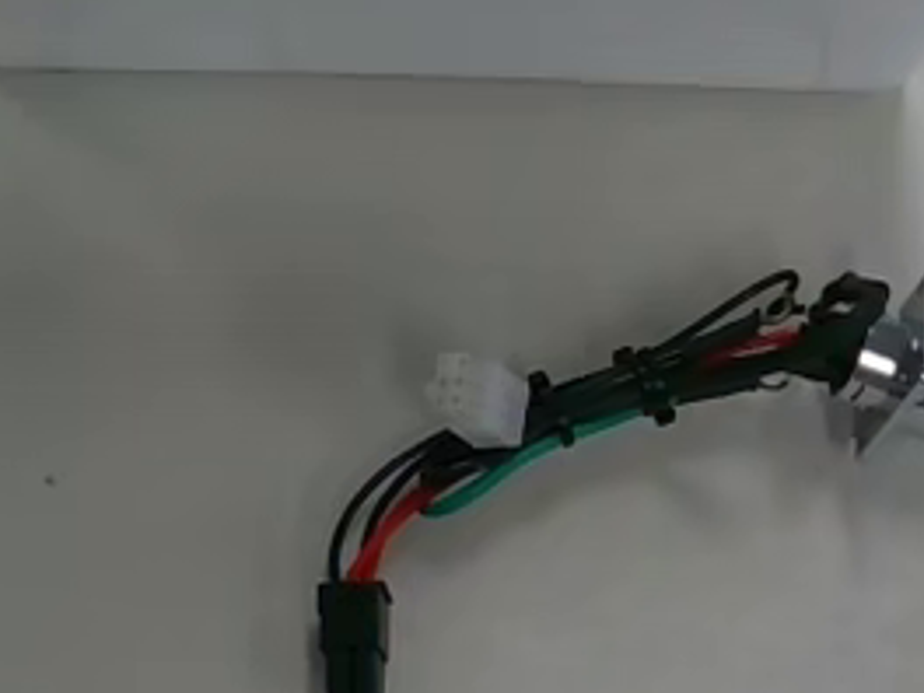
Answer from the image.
Query: On screen, is the white connector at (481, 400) positioned down or up compared with the black plug?
Result: up
Query: Is the white connector wider than 4 cm across? True or false?
Result: False.
